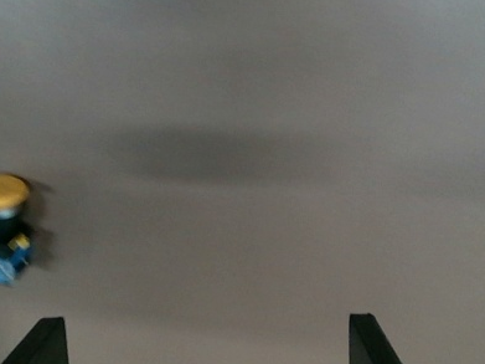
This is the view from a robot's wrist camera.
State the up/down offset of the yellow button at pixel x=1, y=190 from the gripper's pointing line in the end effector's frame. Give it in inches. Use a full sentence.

Viewed through the wrist-mounted camera, the yellow button at pixel x=1, y=190 is displaced vertically from the gripper's boresight by 0.4 inches up.

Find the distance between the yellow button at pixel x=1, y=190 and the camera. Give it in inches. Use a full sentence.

The range from the camera to the yellow button at pixel x=1, y=190 is 13.3 inches.

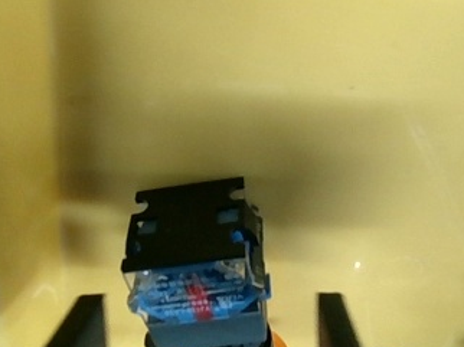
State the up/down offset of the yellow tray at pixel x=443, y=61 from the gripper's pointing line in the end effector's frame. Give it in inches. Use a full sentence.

Viewed through the wrist-mounted camera, the yellow tray is displaced vertically from the gripper's boresight by 3.0 inches up.

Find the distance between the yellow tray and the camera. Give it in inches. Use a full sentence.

The range from the camera to the yellow tray is 5.4 inches.

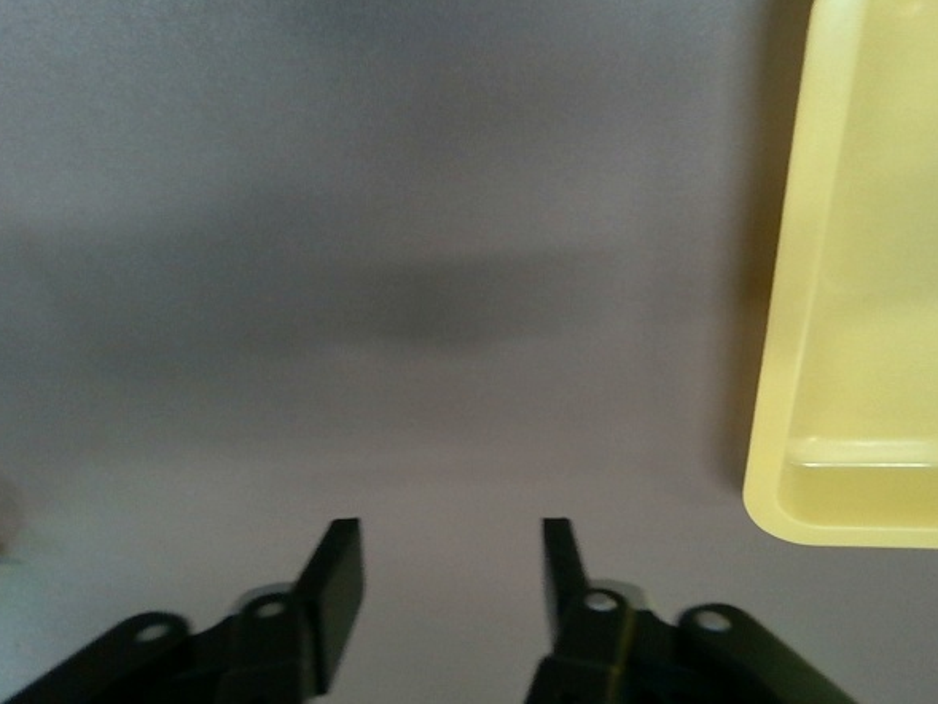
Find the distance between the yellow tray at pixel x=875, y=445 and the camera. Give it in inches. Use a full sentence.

The range from the camera to the yellow tray is 11.3 inches.

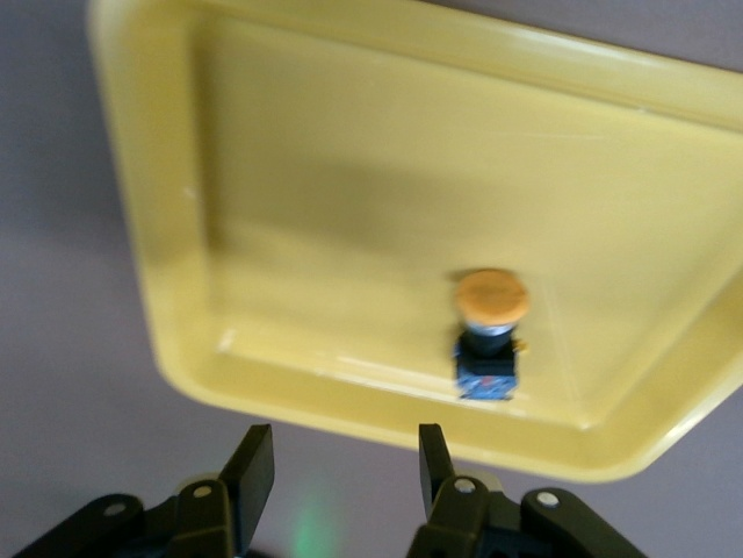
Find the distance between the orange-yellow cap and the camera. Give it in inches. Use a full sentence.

The range from the camera to the orange-yellow cap is 9.2 inches.

